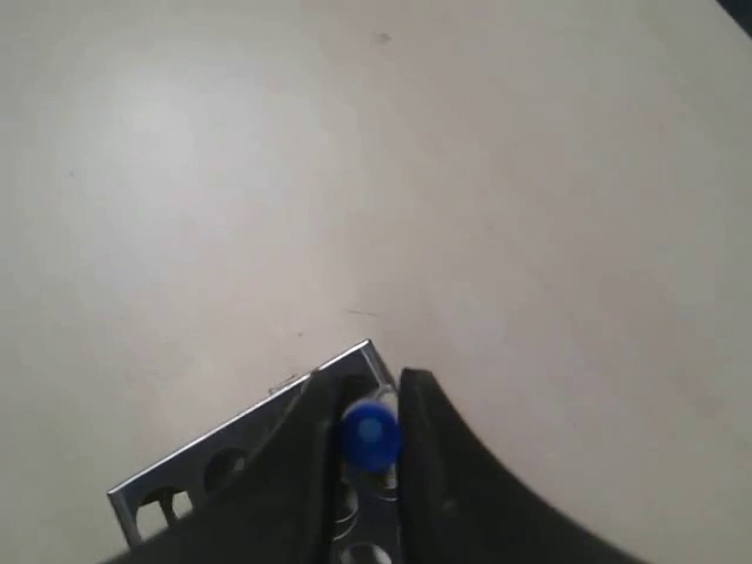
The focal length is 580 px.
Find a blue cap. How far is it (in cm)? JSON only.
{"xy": [371, 437], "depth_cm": 11.0}
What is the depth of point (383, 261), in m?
0.319
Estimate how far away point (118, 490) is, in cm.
20.9
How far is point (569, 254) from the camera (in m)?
0.316
